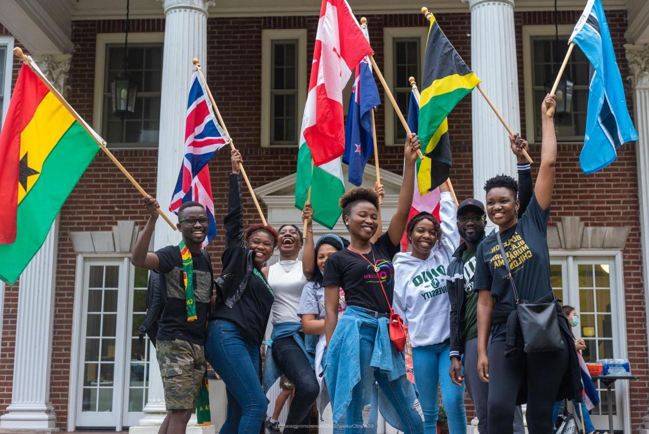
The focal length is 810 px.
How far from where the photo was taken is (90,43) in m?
12.9

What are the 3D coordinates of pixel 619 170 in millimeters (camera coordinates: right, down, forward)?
(4462, -705, 12242)

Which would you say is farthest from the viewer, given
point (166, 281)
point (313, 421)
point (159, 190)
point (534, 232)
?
point (313, 421)

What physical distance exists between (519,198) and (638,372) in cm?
766

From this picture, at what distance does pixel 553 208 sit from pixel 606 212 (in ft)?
2.57

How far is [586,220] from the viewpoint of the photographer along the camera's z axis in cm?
1210

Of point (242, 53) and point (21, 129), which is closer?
point (21, 129)

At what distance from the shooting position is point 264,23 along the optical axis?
1277 centimetres

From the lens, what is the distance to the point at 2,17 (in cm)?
1115

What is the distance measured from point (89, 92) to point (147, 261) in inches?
312

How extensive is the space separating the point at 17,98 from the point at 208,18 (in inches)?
269

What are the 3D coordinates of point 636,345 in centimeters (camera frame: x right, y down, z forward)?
(452, 185, 1173)

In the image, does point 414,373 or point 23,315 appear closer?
point 414,373

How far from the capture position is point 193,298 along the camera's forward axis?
5793mm

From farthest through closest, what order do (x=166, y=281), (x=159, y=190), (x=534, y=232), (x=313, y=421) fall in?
(x=313, y=421)
(x=159, y=190)
(x=166, y=281)
(x=534, y=232)

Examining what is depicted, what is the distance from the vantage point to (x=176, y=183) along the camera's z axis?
916cm

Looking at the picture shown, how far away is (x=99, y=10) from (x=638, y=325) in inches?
375

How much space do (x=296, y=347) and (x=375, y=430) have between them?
1797 mm

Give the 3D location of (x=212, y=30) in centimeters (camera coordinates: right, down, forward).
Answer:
(-177, -294, 1280)

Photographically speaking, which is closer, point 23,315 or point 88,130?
point 88,130

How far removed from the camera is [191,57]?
979 centimetres

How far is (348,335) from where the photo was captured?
512 cm

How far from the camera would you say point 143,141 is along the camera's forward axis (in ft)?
41.8
